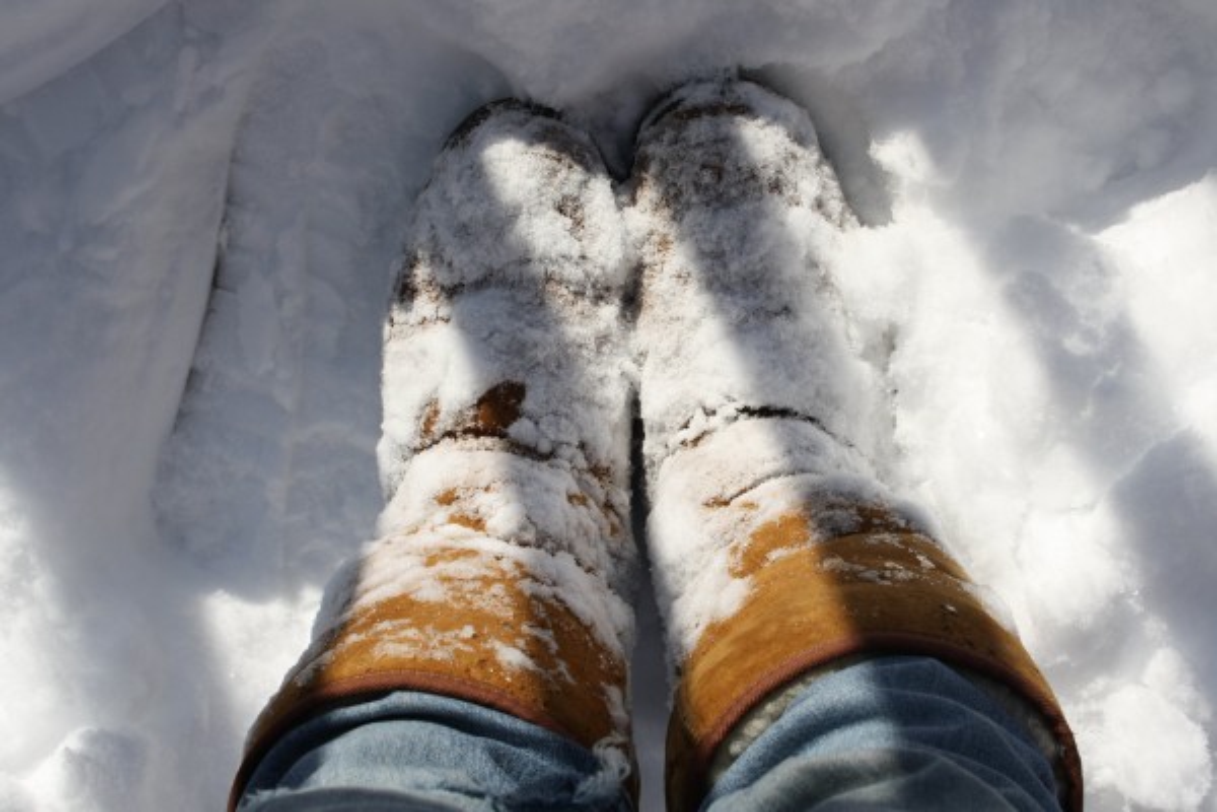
### Could you work out the distance between the snow-covered boot @ (499, 455) and point (639, 250) (mm)? Roughly is fine.
roughly 150 mm

### i need the depth for the snow-covered boot @ (499, 455)
In mm, please. Roughly is fine.
roughly 760 mm

### So how far away from us is point (639, 250) in this picture (mm)? Roughly is fine.
roughly 847 mm

### What is the distance between the camera and point (1175, 620) (mm)? Roughly is fine.
roughly 735 mm

### Could you estimate how far point (471, 281) is from the camera (mm)? Roughly is fine.
roughly 819 mm

